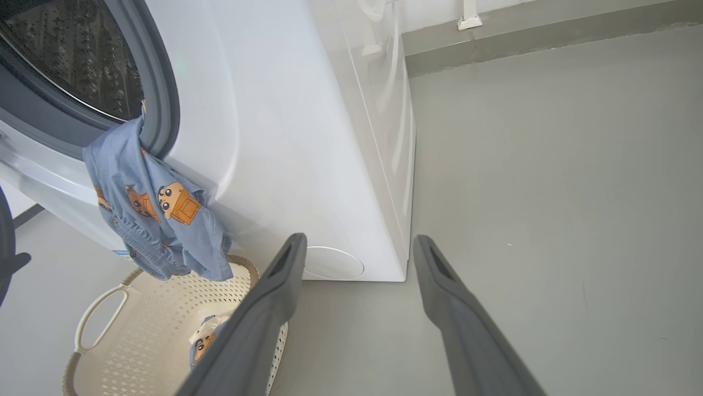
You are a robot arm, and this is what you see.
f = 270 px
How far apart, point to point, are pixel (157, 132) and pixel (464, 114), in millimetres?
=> 624 mm
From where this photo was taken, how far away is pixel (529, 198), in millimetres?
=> 453 mm
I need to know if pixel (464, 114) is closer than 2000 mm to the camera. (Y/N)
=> Y
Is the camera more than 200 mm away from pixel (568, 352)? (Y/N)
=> Y
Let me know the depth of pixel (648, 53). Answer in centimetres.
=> 58.8 cm
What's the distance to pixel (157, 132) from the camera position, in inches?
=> 11.0 in
